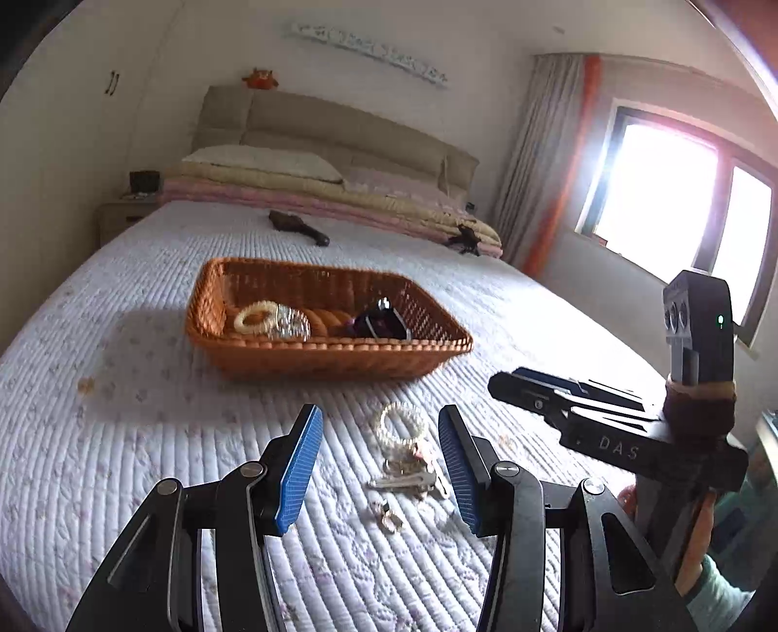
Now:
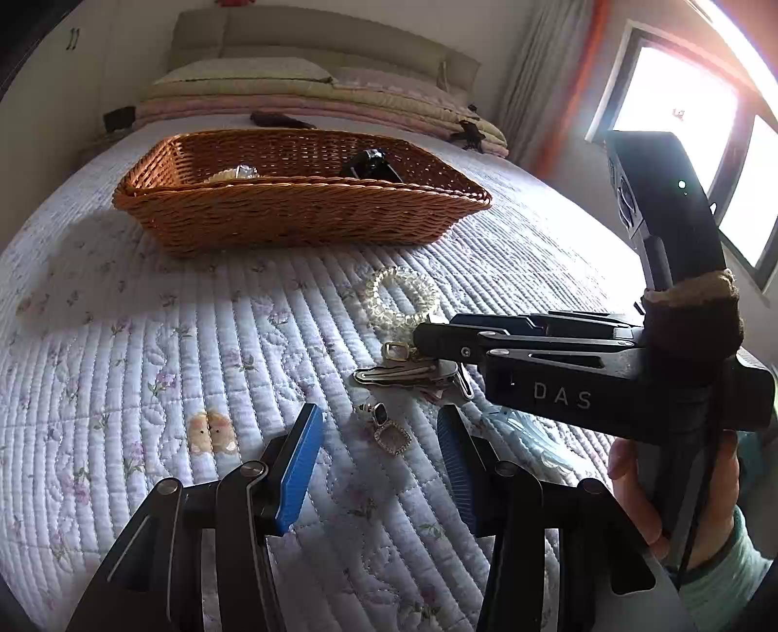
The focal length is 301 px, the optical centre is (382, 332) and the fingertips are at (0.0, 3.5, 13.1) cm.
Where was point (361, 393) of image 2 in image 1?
[373, 494]
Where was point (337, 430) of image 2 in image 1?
[357, 516]
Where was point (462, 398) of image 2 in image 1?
[440, 497]
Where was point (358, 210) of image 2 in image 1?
[372, 360]
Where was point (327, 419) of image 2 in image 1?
[351, 509]
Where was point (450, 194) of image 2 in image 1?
[441, 346]
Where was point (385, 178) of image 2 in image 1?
[393, 332]
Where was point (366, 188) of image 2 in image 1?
[380, 350]
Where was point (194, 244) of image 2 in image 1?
[246, 372]
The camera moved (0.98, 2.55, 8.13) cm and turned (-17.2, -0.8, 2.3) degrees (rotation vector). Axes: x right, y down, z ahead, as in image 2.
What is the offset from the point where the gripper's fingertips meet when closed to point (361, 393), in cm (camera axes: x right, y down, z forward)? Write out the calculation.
In image 1: (373, 494)
Lens distortion: large, but it has little effect on this depth
Without the rotation = (373, 494) rotated by (17.2, 0.8, -2.3) degrees = (382, 391)
Shift in x = 382 − 361 = 21 px
Pixels from centre = 382 − 382 = 0 px
Depth = (focal length × move right − pixels from centre × move ahead) ÷ shift = (301 × 0.98 − 0 × 8.13) ÷ 21 = (294.98 − 0) ÷ 21 = 294.98 ÷ 21 = 14.0 cm
Right of the camera = (x − centre x) × depth ÷ focal length = (361 − 382) × 14.0 ÷ 301 = -1.0 cm
Down from the camera = (y − centre y) × depth ÷ focal length = (393 − 332) × 14.0 ÷ 301 = 2.8 cm
From the fingertips = (right, down, depth) − fingertips = (-1.0, 2.8, 14.0) − (0.0, 3.5, 13.1) = (-1.0, -0.7, 0.9) cm
Between the fingers? maybe
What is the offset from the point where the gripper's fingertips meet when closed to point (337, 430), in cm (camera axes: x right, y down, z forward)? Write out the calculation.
In image 1: (357, 516)
Lens distortion: large, but it has little effect on this depth
Without the rotation = (357, 516) rotated by (17.2, 0.8, -2.3) degrees = (369, 409)
Shift in x = 369 − 337 = 32 px
Pixels from centre = 369 − 382 = -13 px
Depth = (focal length × move right − pixels from centre × move ahead) ÷ shift = (301 × 0.98 − (-13) × 8.13) ÷ 32 = (294.98 − (-105.69)) ÷ 32 = 400.67 ÷ 32 = 12.5 cm
Right of the camera ≈ -1.9 cm
Down from the camera ≈ 4.3 cm
From the fingertips = (right, down, depth) − fingertips = (-1.9, 4.3, 12.5) − (0.0, 3.5, 13.1) = (-1.9, 0.8, -0.6) cm
Between the fingers? yes
